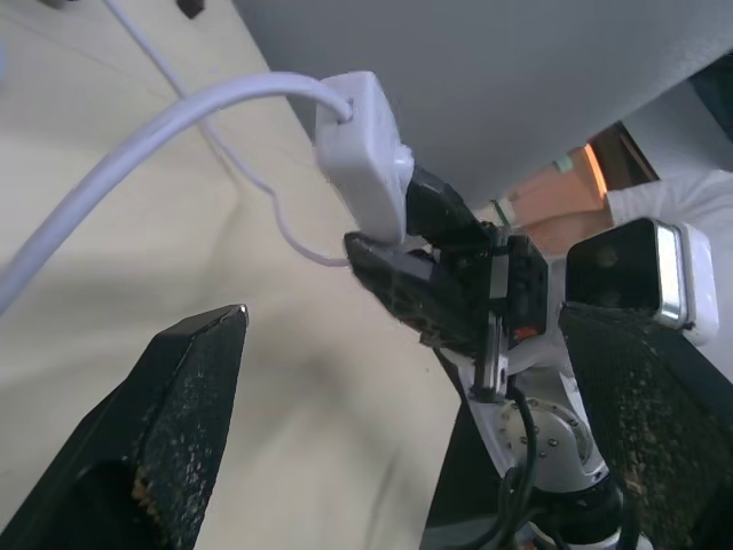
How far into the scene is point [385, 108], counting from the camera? Roughly 123 millimeters.
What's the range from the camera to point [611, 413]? Roughly 80 millimeters.
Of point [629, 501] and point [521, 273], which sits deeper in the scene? Point [521, 273].
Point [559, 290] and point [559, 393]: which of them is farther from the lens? Point [559, 393].
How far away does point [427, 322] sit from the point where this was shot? Roughly 168 millimeters.
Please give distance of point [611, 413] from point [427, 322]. Roughly 90 millimeters.
